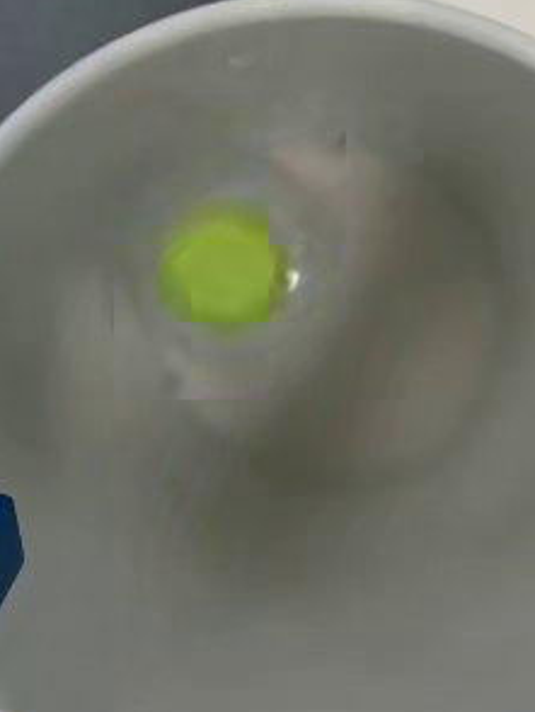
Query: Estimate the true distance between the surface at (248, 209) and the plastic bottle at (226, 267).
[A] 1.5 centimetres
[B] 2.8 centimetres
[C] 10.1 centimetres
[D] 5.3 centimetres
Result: B
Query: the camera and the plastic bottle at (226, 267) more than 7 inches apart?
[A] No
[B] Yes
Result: B
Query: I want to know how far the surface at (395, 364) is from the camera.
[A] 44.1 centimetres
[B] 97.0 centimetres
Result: A
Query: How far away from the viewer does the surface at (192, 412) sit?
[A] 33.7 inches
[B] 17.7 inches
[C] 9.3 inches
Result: B
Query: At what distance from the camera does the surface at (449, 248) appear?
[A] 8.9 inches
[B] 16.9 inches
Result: B
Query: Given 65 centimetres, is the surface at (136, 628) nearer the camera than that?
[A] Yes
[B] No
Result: A
